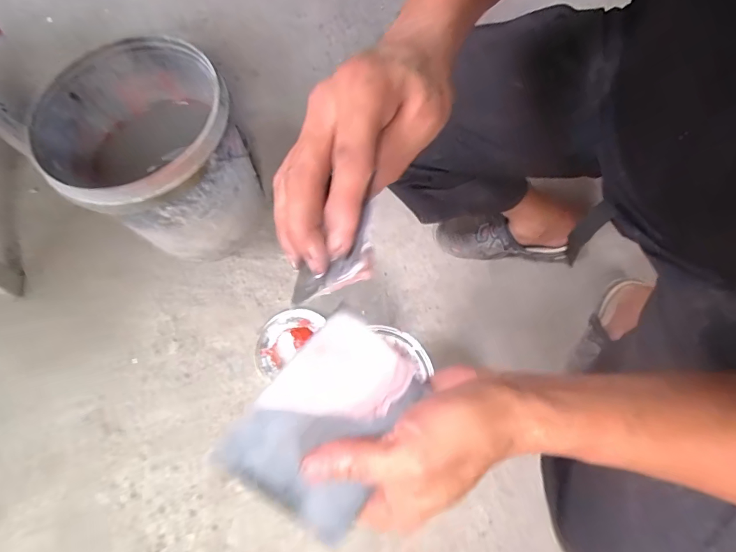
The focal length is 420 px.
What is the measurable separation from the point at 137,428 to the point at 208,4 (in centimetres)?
102.4

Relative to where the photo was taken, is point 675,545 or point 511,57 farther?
point 511,57

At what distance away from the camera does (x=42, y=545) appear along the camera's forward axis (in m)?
0.693

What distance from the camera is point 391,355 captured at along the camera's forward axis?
27.7 cm

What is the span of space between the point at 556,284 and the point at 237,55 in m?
0.907

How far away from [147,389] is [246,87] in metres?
0.712

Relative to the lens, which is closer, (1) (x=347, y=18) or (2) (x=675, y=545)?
(2) (x=675, y=545)

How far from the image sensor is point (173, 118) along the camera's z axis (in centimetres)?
81.9

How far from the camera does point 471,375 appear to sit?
10.30 inches

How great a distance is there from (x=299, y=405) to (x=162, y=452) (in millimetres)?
625

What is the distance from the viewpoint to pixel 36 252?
2.876ft

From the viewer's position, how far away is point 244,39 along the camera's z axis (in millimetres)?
1053

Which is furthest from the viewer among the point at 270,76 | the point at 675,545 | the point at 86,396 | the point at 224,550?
the point at 270,76

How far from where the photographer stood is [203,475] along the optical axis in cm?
73.1

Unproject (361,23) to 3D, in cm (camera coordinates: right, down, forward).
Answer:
(-1.7, -64.4, 107.7)

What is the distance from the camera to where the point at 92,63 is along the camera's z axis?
2.235 ft

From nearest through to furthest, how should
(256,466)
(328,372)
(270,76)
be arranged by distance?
1. (256,466)
2. (328,372)
3. (270,76)

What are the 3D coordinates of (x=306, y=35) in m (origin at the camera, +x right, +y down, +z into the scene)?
(-0.156, -0.611, 1.070)

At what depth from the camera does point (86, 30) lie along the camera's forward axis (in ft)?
3.399

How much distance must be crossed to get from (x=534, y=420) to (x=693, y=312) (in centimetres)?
30.5

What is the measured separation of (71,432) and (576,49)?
0.959m

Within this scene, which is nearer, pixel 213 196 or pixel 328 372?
pixel 328 372

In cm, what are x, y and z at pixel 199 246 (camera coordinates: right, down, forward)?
(-32.1, -5.7, 80.4)
